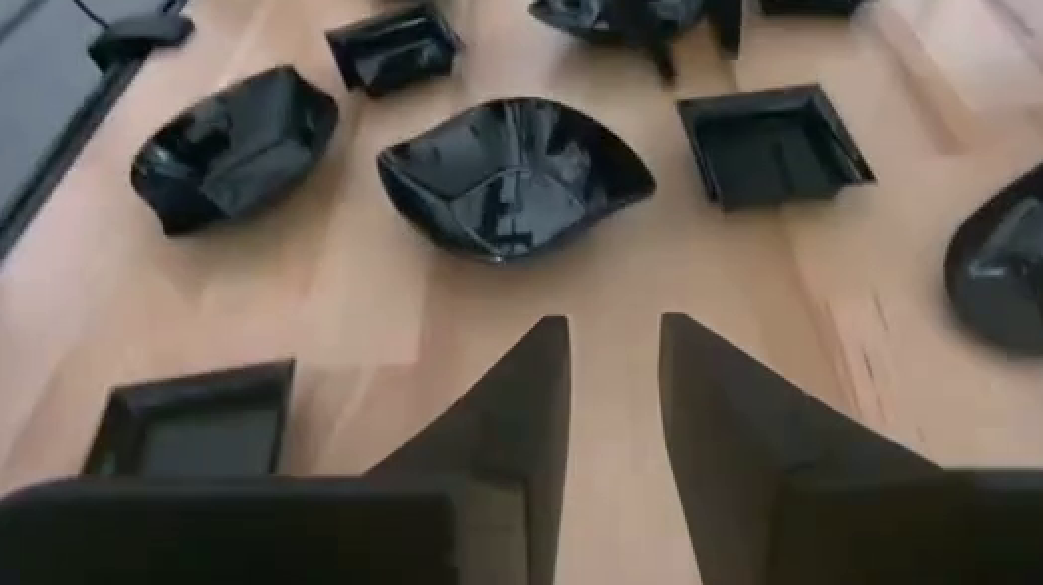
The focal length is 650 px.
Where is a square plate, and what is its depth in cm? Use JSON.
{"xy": [192, 424], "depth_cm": 21.2}
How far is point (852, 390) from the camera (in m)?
0.200
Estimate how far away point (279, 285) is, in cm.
25.4
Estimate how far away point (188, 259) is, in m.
0.269
